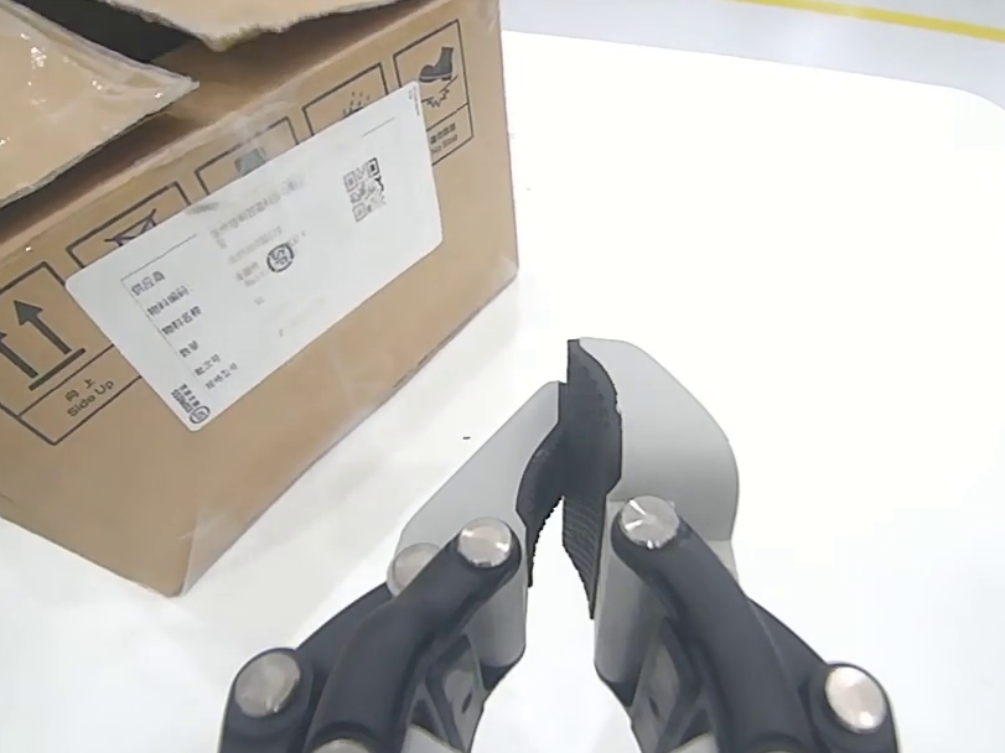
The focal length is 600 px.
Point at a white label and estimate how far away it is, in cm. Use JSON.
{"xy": [207, 301], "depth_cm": 19.6}
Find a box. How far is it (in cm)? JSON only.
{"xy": [125, 66], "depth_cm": 16.7}
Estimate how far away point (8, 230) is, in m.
0.144
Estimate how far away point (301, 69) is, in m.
0.186
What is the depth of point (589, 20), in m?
1.848
